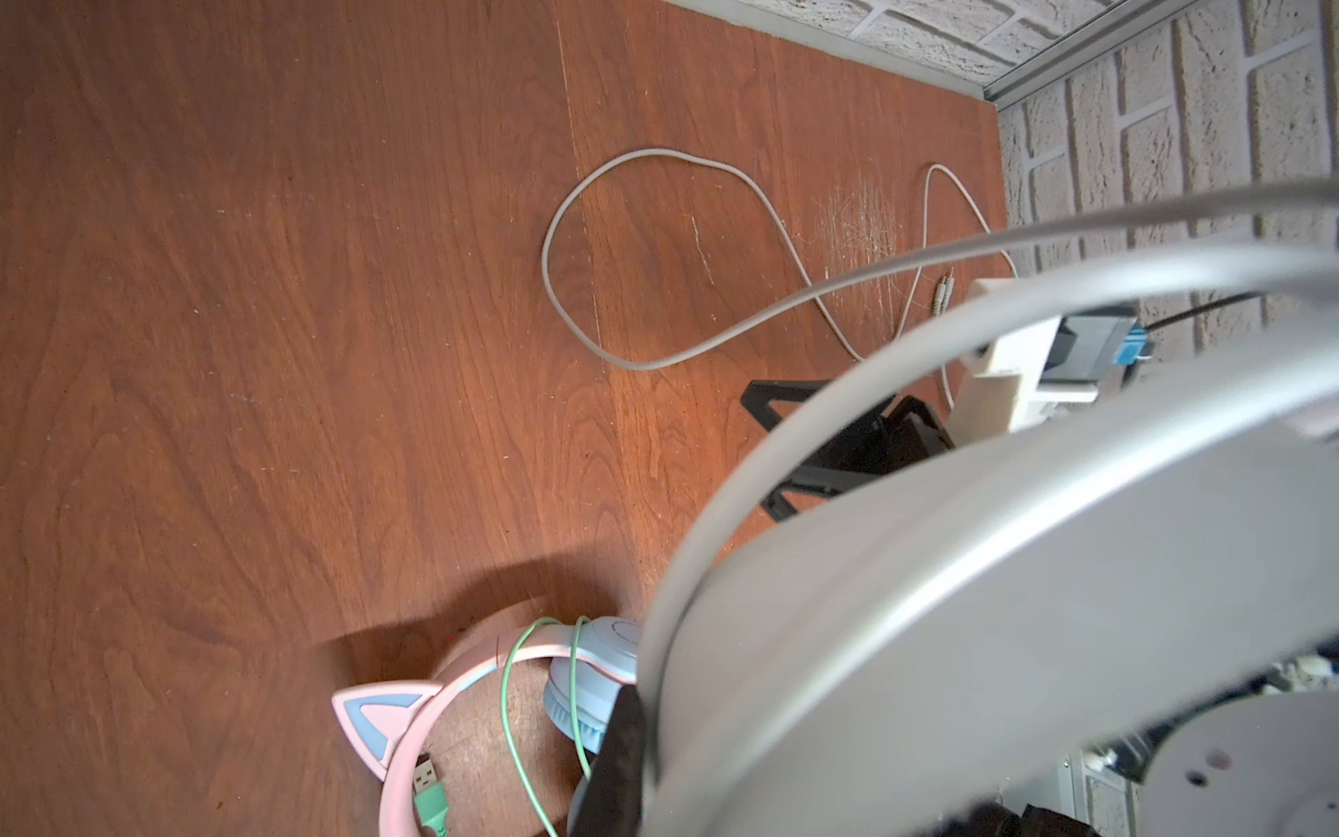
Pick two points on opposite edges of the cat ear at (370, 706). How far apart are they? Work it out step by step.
Real size ≈ 3.7 cm
Edge pixels: (344, 689), (406, 729)
Apparent size = √((406 − 344)² + (729 − 689)²) = 74 px
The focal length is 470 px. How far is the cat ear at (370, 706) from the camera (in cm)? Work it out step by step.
Distance from the camera = focal length × real size ÷ apparent size = 470 × 3.7 ÷ 74 = 23.5 cm
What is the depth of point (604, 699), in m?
0.26
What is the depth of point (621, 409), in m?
0.35
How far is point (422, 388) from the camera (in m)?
0.29
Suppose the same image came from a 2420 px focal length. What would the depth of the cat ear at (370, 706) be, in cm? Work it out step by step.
Distance from the camera = focal length × real size ÷ apparent size = 2420 × 3.7 ÷ 74 = 121.0 cm
